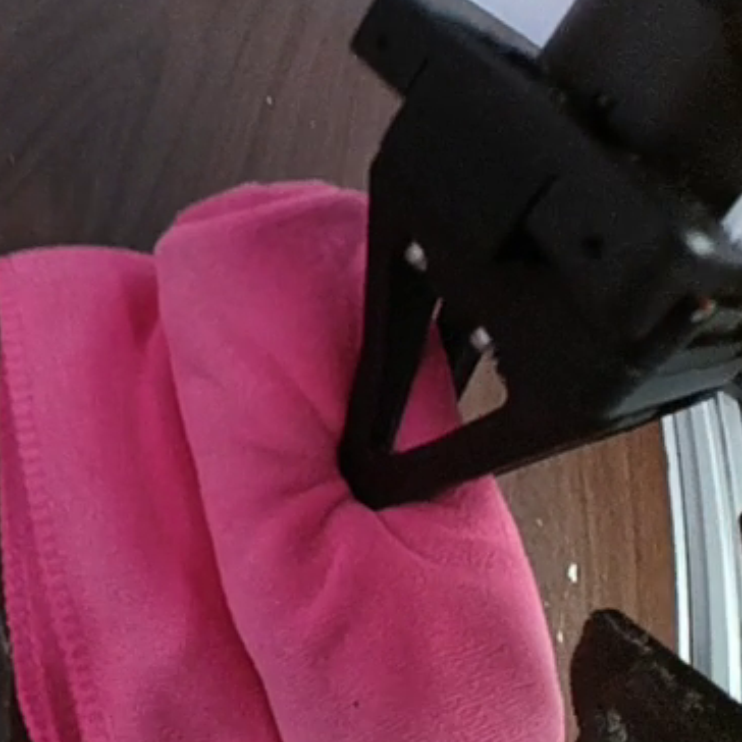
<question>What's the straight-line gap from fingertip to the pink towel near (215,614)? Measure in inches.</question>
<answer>2.1in</answer>
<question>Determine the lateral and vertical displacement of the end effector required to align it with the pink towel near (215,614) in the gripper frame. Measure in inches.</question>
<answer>0.7in left, 1.3in down</answer>
